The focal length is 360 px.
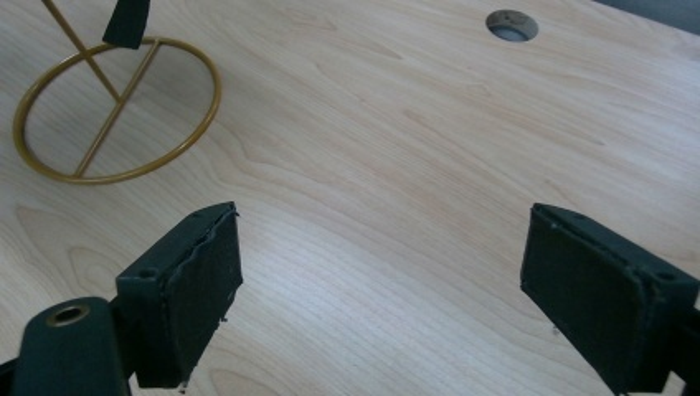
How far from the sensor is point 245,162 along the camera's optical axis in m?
0.262

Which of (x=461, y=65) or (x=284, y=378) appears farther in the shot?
(x=461, y=65)

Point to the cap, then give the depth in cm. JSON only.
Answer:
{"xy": [127, 23], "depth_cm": 16.6}

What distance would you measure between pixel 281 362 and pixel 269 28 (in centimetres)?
29.1

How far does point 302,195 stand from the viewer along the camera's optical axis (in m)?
0.249

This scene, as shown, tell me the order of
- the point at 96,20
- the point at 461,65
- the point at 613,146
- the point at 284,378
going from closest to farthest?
the point at 284,378 → the point at 613,146 → the point at 461,65 → the point at 96,20

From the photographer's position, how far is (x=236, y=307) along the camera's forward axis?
21.1 cm

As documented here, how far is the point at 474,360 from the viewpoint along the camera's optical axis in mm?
197

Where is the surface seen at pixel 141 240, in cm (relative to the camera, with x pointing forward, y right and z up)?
(23.2, -13.5, -2.8)

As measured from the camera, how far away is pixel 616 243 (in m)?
0.072

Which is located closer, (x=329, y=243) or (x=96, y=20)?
(x=329, y=243)

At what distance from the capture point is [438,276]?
0.221 metres

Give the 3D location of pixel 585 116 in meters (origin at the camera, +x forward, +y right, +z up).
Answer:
(0.286, 0.189, 0.065)

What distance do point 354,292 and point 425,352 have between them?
5.2cm

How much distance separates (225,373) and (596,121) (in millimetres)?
320

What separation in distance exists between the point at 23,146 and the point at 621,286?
36.0 cm

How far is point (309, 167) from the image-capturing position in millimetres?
260

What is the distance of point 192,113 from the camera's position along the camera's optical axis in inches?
11.25
